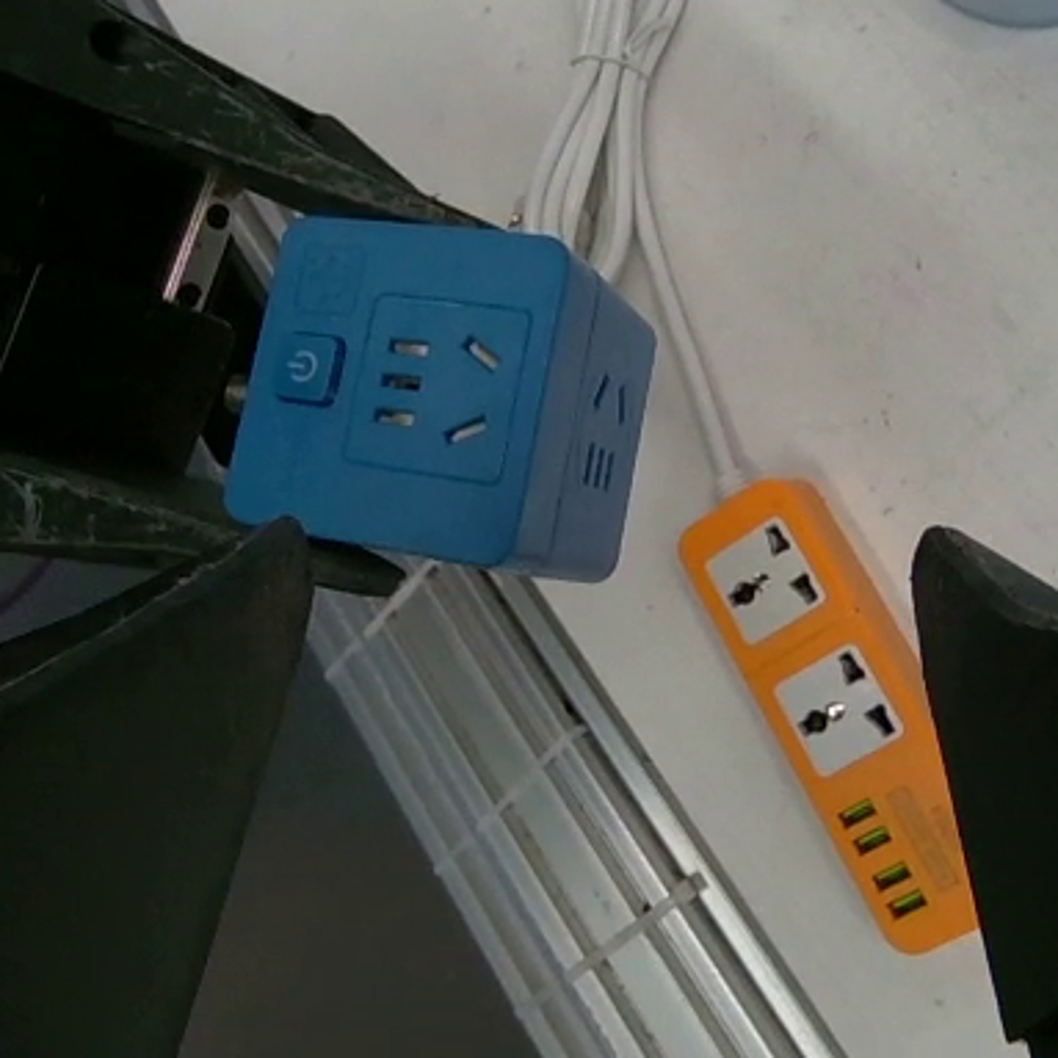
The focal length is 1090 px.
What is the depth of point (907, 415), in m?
0.390
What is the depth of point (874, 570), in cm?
39.1
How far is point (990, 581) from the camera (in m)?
0.120
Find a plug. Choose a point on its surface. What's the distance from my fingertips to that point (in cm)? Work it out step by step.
Where the fingertips would meet: at (609, 545), depth: about 14.9 cm
Plug: at (448, 379), depth: about 18.9 cm
Ahead = object depth - fingertip depth = 18.9 - 14.9 = 4.0 cm
Right of the fingertips: about -3.0 cm
Down from the fingertips: about -2.4 cm
Total distance = sqrt(ahead^2 + right^2 + down^2) = sqrt(4.0^2 + (-3.0)^2 + (-2.4)^2) = 5.5 cm
